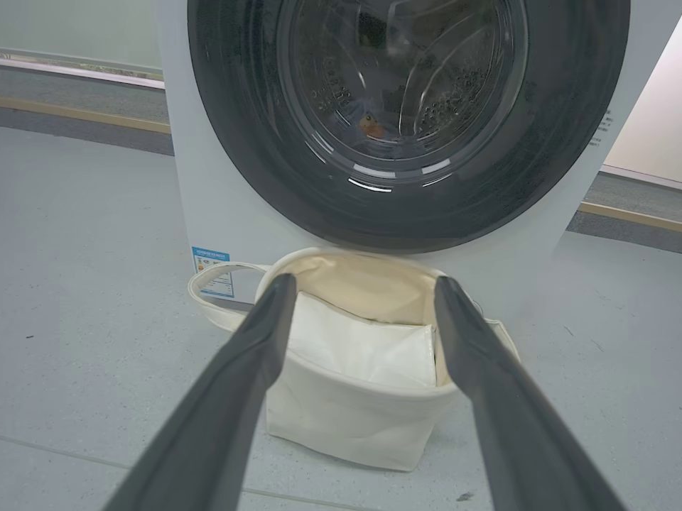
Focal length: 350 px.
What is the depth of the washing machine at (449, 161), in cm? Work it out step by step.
Physical span ≈ 59.8 cm
Opposite edges: (176, 161), (602, 161)
Span in the image = 602 - 176 = 426 px
Depth = focal length · physical span / span in the image = 350 · 59.8 / 426 = 49.1 cm
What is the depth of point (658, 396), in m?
0.692
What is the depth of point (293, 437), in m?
0.491
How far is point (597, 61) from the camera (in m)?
0.367
